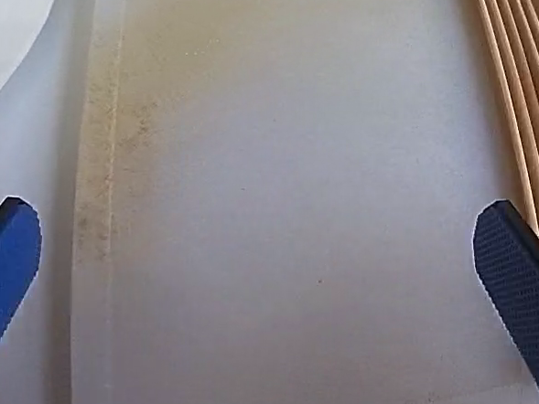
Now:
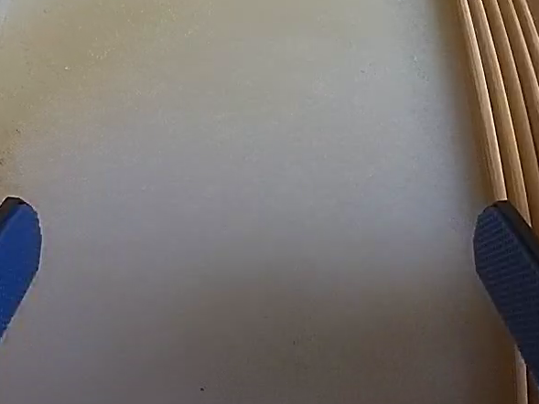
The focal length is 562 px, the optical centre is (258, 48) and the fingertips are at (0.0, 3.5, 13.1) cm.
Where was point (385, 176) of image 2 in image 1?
[421, 165]
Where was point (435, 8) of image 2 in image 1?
[455, 4]
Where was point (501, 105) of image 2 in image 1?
[516, 88]
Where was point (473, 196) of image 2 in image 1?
[497, 179]
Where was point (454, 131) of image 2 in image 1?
[477, 120]
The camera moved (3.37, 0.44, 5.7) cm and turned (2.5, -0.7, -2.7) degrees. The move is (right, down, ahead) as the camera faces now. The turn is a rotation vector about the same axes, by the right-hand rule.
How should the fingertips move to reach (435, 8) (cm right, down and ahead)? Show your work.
In image 1: (455, 4)
Lens distortion: too large to triangulate
Estimated depth ≈ 20.1 cm
Right of the camera ≈ 6.6 cm
Down from the camera ≈ -1.5 cm
Offset = (right, down, depth) − fingertips = (6.6, -1.5, 20.1) − (0.0, 3.5, 13.1) = (6.6, -5.0, 7.0) cm
Between the fingers? no
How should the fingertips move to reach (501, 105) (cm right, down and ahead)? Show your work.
In image 1: (516, 88)
Lens distortion: too large to triangulate
Estimated depth ≈ 17.2 cm
Right of the camera ≈ 8.0 cm
Down from the camera ≈ 1.9 cm
Offset = (right, down, depth) − fingertips = (8.0, 1.9, 17.2) − (0.0, 3.5, 13.1) = (8.0, -1.6, 4.1) cm
Between the fingers? no
